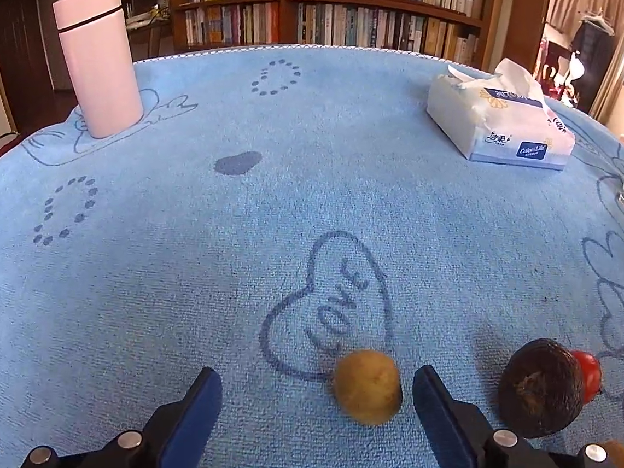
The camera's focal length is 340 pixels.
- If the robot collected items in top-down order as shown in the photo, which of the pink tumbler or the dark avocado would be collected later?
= the dark avocado
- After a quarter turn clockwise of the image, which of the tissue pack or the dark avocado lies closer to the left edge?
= the dark avocado
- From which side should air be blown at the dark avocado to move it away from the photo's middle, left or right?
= left
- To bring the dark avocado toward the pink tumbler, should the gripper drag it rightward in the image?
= no
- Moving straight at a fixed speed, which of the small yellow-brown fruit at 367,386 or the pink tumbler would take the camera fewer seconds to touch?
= the small yellow-brown fruit
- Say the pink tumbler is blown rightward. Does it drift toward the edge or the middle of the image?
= the middle
